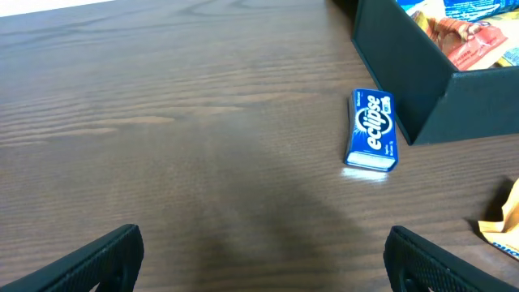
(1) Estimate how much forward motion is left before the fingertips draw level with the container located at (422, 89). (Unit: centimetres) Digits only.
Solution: 14.1
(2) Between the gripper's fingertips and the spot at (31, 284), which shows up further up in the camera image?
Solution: The gripper's fingertips
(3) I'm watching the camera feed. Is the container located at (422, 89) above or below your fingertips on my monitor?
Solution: Above
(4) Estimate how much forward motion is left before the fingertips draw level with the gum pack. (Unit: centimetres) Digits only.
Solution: 13.5
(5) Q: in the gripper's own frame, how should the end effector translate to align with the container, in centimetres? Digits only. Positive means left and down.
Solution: [-13.1, -2.0]
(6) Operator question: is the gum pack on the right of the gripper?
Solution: Yes
